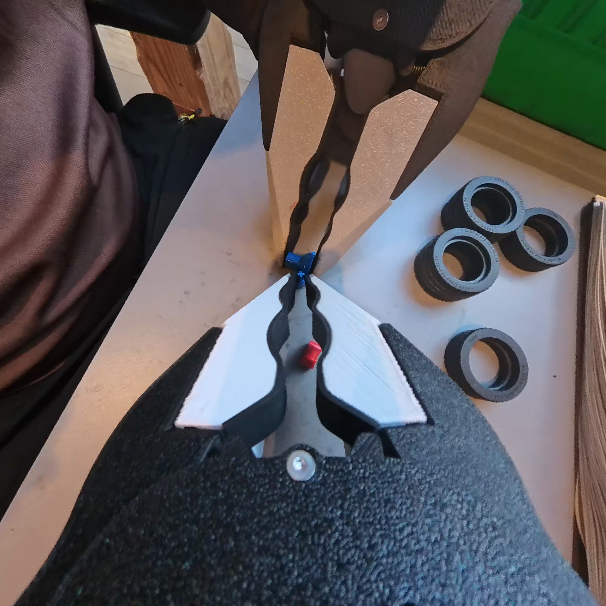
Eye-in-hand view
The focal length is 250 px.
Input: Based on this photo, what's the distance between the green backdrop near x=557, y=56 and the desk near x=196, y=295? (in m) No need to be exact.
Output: They're about 0.28 meters apart.
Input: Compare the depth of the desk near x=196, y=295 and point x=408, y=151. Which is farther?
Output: The desk near x=196, y=295 is the more distant one.
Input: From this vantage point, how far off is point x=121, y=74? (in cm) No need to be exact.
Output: Around 98 centimeters.
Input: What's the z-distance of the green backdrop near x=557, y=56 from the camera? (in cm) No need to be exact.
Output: Around 17 centimeters.
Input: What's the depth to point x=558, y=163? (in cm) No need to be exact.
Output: About 20 centimeters.
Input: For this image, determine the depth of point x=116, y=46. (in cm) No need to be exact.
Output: 101 centimeters, roughly.
